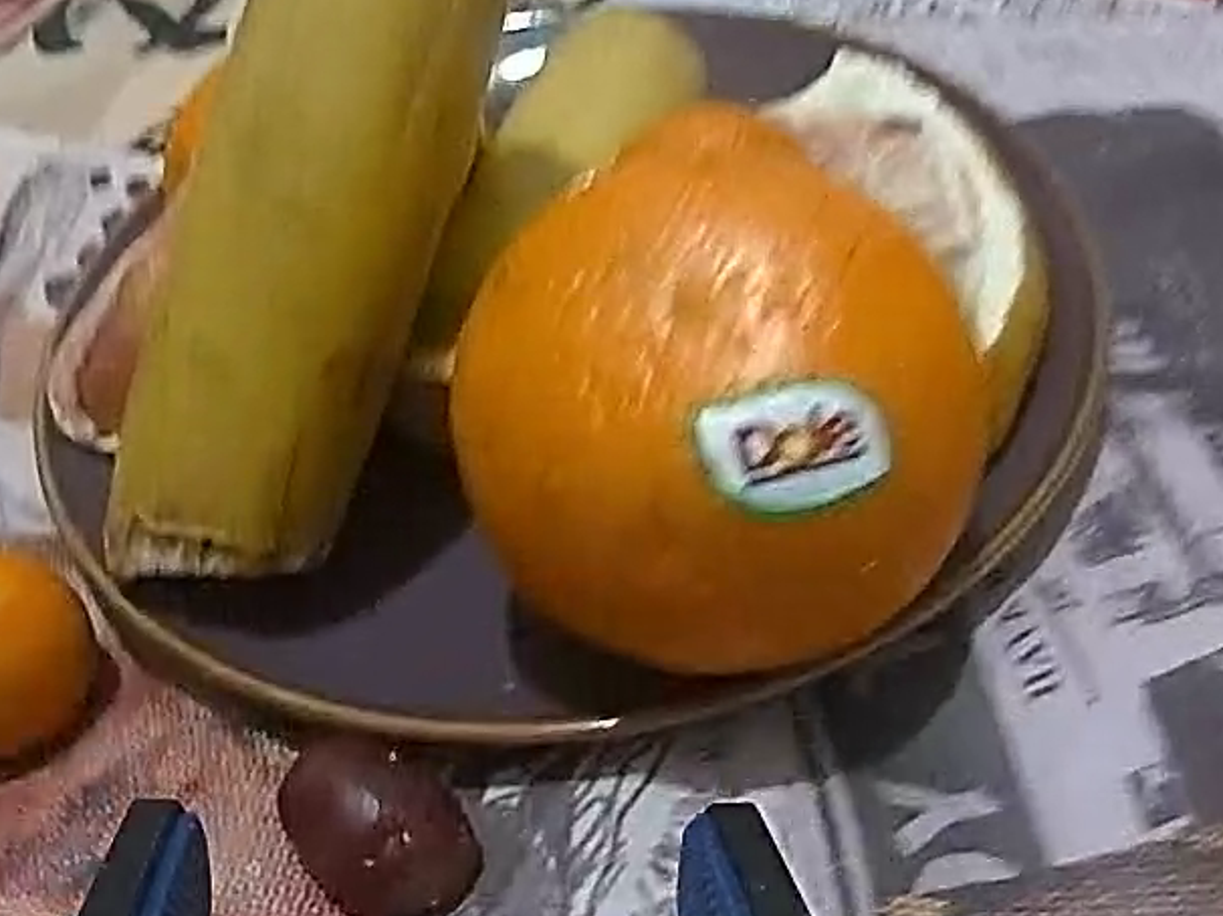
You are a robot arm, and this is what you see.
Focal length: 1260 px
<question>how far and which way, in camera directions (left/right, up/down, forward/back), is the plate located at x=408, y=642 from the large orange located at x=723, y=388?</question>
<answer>34 mm left, 31 mm down, 55 mm forward</answer>
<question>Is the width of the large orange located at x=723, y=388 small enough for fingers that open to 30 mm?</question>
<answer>no</answer>
